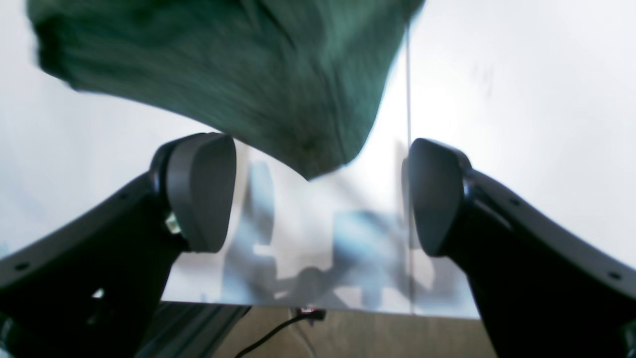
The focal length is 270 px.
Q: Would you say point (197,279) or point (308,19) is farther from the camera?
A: Measured from the camera, the farther of point (197,279) and point (308,19) is point (197,279).
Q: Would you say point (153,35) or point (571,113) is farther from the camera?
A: Measured from the camera, the farther of point (153,35) and point (571,113) is point (153,35).
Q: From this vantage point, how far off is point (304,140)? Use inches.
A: Point (304,140) has a depth from the camera of 6.3 in.
